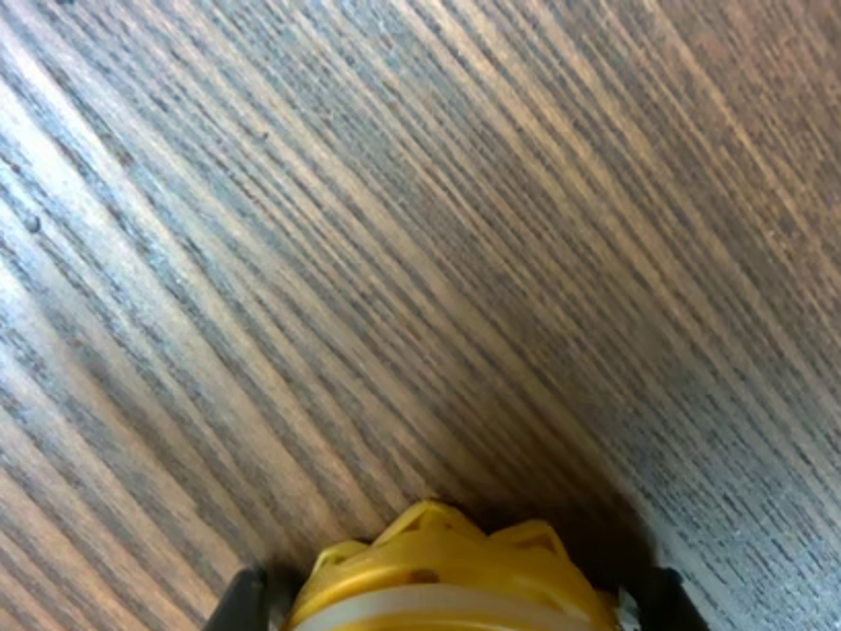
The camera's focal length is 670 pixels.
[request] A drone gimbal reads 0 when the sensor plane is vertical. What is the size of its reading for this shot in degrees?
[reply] 74 deg
